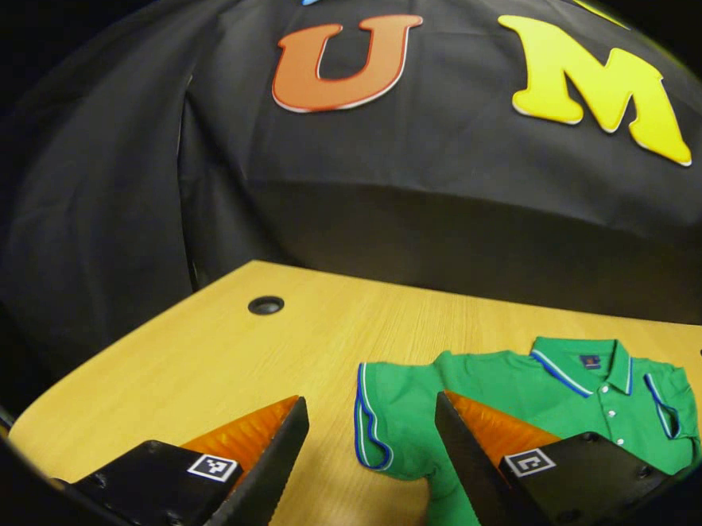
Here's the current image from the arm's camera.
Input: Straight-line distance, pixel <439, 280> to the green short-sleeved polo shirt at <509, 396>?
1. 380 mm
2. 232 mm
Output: 2
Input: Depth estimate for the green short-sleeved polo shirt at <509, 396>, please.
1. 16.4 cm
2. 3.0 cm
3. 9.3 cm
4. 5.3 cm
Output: 1
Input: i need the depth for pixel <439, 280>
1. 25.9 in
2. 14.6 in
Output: 2
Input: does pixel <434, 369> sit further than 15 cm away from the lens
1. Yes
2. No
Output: 1
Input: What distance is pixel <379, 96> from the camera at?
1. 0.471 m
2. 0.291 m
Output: 2
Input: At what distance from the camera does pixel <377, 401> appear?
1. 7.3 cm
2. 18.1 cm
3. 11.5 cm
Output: 2
